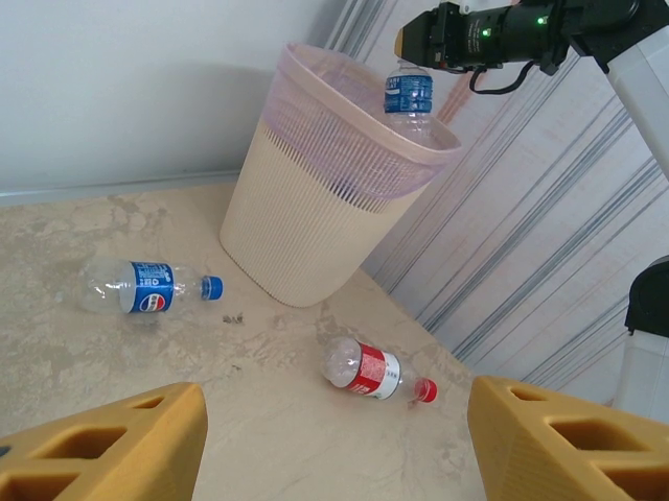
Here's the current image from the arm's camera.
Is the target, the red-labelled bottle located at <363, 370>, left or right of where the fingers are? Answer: right
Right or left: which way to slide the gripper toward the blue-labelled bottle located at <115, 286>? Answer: left
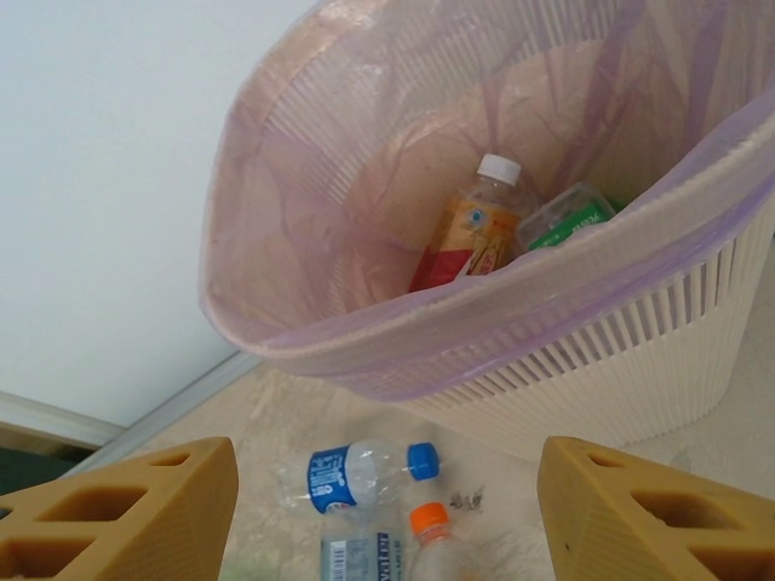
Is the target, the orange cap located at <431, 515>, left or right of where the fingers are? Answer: right
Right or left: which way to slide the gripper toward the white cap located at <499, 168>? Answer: right
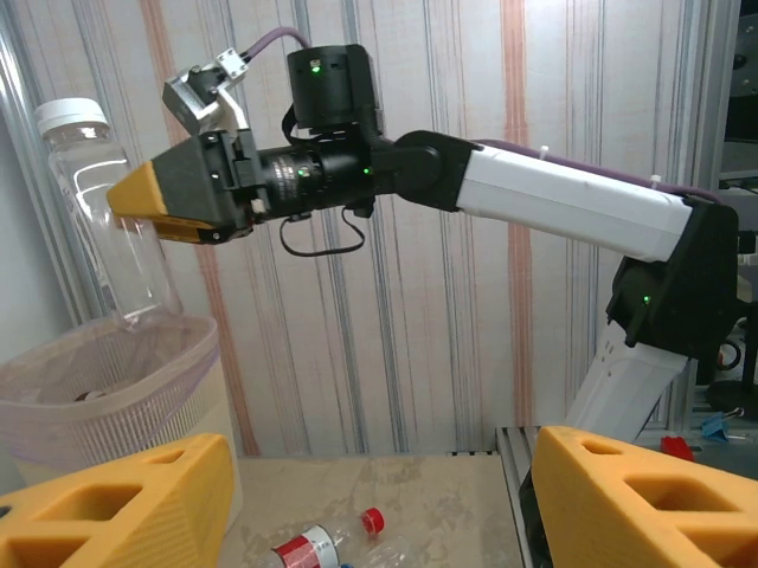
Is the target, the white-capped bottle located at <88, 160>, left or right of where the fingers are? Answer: left
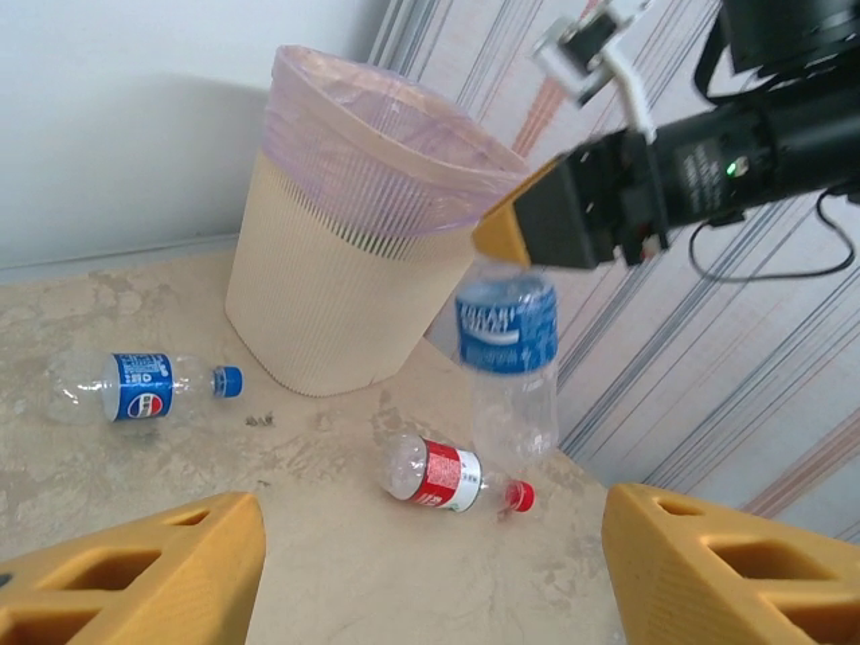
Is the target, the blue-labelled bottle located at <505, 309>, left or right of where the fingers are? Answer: right
